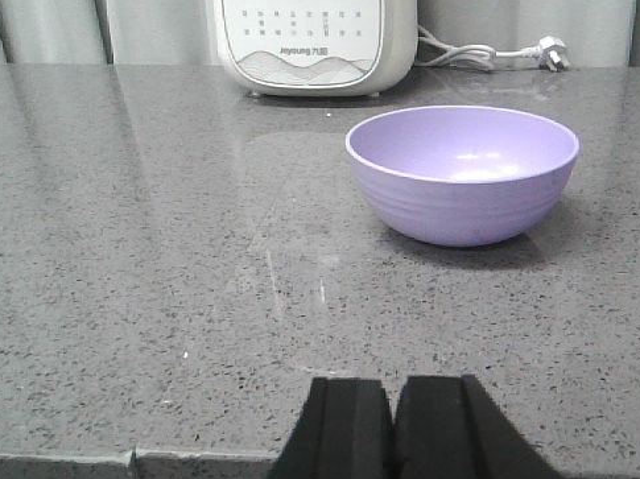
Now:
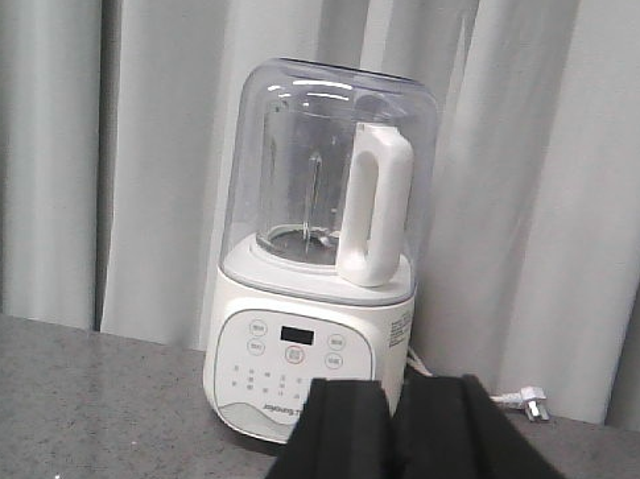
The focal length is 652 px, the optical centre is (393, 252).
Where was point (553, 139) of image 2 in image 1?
out of view
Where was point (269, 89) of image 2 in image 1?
out of view
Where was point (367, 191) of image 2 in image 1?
out of view
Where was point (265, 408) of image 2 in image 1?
[282, 52]
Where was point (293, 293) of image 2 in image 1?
out of view
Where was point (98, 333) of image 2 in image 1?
[112, 65]
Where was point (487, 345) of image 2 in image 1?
[500, 2]
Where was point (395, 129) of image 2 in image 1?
out of view
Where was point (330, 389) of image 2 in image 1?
on the gripper
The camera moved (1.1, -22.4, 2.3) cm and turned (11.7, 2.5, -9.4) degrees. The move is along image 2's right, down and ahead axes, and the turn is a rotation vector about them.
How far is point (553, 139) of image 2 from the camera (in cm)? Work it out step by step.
Same point in image 1: out of view, so can't triangulate
Depth by eye ~ 74.8 cm
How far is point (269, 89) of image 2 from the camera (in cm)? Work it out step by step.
Same point in image 1: out of view, so can't triangulate
Depth by eye ~ 61.7 cm
